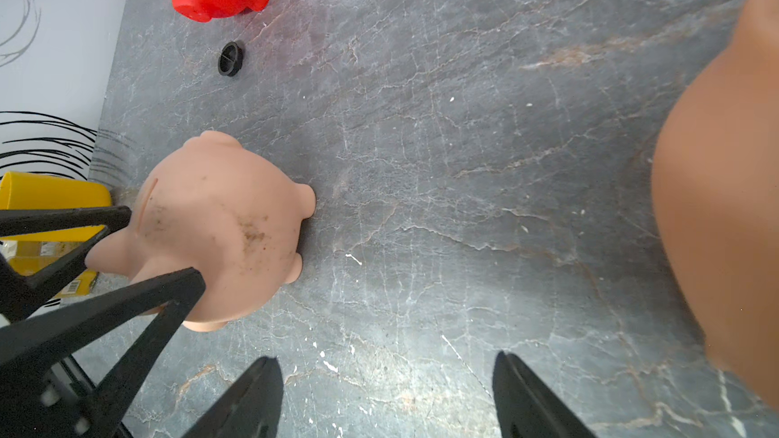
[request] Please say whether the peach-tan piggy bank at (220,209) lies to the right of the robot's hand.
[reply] no
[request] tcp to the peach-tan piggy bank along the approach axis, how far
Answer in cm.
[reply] 9
